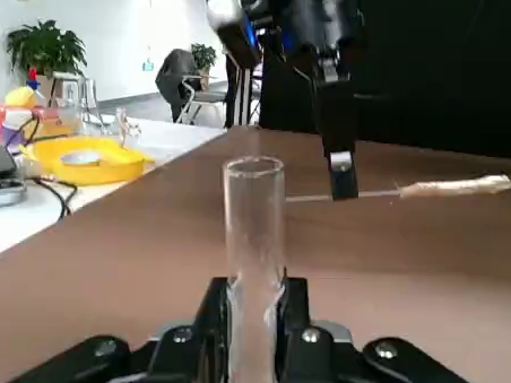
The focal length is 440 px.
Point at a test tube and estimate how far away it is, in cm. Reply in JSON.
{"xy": [254, 194], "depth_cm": 13.1}
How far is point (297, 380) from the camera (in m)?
0.09
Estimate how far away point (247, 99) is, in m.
1.27
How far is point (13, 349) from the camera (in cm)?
31.7
